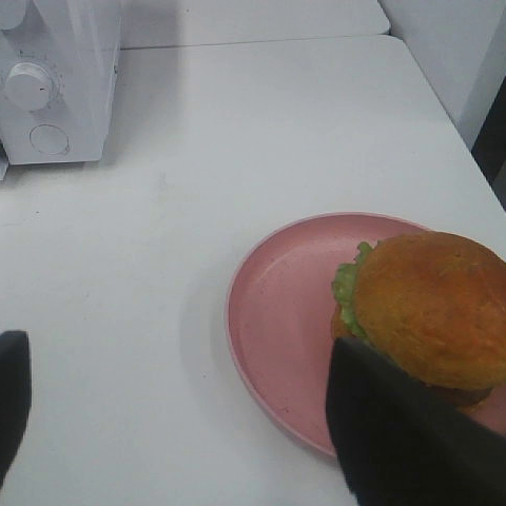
my fingertips and the microwave at x=45, y=75, less than 0.6 metres apart? Format: JSON
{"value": true}
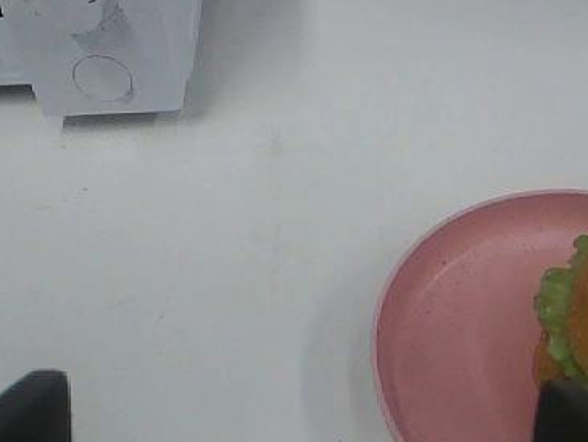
my fingertips and the pink plate at x=451, y=350, less than 0.7 metres apart? Format: JSON
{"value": true}
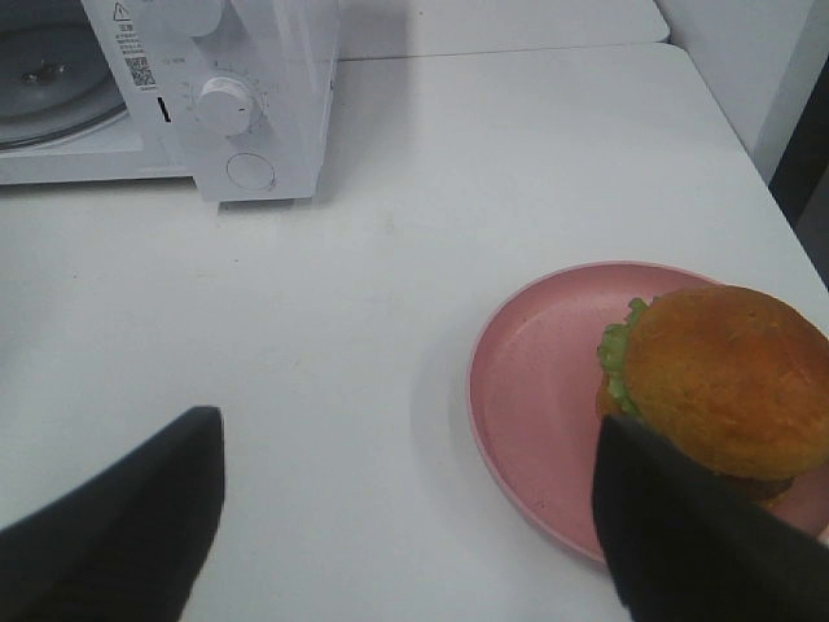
my fingertips and the burger at x=726, y=376, less than 0.3 metres apart? Format: JSON
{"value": true}
